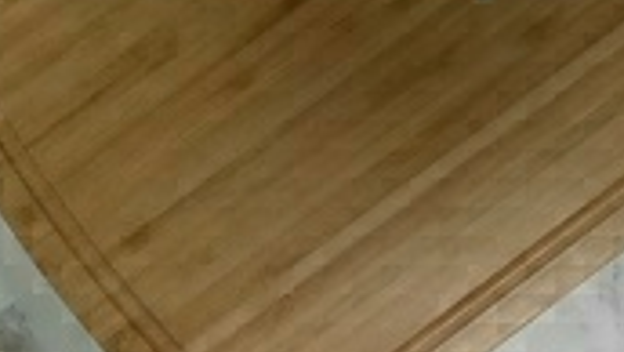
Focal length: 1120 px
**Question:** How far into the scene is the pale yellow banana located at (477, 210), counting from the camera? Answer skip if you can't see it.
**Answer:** skip

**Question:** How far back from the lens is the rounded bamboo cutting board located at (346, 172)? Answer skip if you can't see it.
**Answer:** Measured from the camera, the rounded bamboo cutting board located at (346, 172) is 47.5 centimetres away.

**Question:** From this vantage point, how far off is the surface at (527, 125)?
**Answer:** The surface at (527, 125) lies at roughly 46.6 centimetres from the camera.

